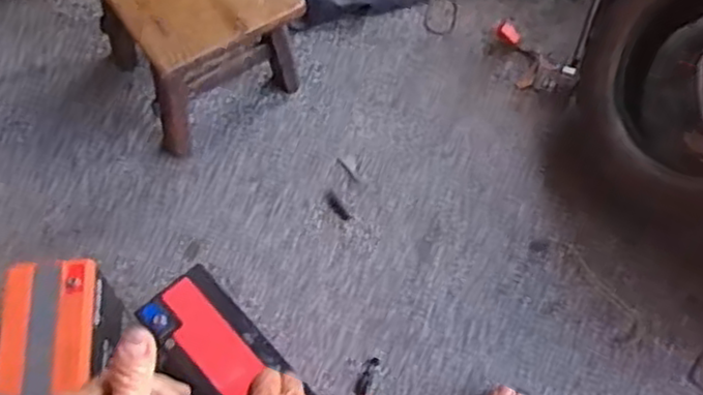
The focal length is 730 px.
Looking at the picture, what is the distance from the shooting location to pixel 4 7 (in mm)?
1043

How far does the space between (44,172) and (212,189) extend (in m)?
0.21

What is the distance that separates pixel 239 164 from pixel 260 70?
140 millimetres

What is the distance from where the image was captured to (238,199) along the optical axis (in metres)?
0.91

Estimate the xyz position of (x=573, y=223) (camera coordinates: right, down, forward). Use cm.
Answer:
(27.8, 3.4, 91.4)

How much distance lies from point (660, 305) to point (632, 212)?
118mm

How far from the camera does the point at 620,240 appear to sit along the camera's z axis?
912mm

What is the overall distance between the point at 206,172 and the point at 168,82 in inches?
6.62

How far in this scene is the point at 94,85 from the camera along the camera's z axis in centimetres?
97.7

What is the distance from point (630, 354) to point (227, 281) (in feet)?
1.56

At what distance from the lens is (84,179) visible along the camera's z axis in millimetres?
919

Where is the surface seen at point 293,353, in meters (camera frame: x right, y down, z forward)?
(-0.065, 0.178, 0.833)

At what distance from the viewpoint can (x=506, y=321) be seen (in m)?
0.86

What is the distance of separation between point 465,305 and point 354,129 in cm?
26.8

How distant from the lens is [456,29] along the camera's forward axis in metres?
1.03

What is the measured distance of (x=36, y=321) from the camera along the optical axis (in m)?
0.67

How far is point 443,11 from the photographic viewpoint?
104.1 centimetres

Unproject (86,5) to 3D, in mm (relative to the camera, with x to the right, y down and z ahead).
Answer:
(-359, -260, 1009)
